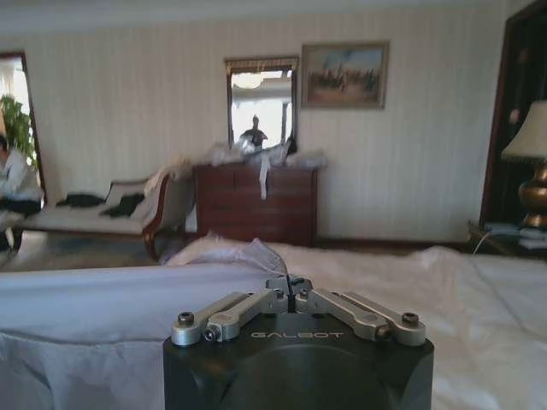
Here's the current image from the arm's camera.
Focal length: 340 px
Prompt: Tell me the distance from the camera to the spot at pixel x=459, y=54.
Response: ~3.02 meters

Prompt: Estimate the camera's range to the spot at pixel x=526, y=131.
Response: ~1.91 meters

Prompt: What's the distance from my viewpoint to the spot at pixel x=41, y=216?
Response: ~3.35 meters

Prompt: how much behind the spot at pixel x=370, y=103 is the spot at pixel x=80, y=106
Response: ~0.53 meters

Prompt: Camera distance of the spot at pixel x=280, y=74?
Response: ~3.29 meters

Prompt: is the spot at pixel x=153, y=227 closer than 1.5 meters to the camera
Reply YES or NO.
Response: NO

